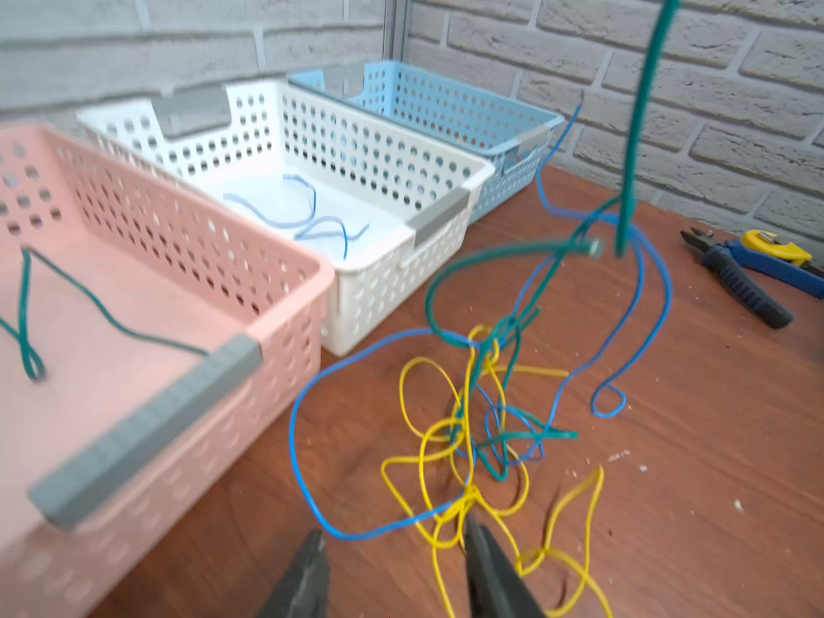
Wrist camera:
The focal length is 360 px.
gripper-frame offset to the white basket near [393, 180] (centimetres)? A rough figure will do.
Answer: left: 1 cm, up: 5 cm, forward: 35 cm
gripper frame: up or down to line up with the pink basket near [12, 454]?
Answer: down
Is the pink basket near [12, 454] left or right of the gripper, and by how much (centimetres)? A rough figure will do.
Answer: left: 21 cm
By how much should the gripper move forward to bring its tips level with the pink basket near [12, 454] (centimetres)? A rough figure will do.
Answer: around 8 cm
